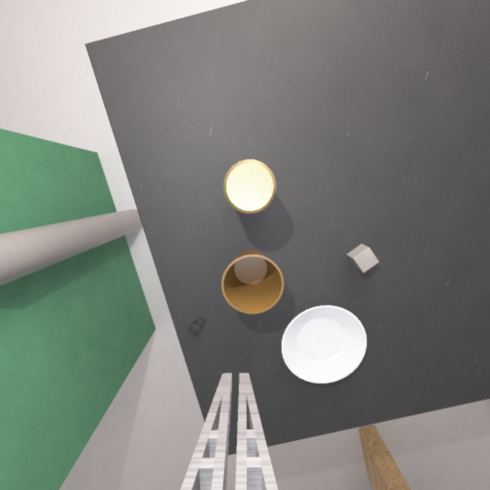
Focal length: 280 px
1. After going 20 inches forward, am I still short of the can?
No.
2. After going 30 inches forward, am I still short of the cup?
No.
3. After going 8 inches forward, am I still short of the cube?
Yes.
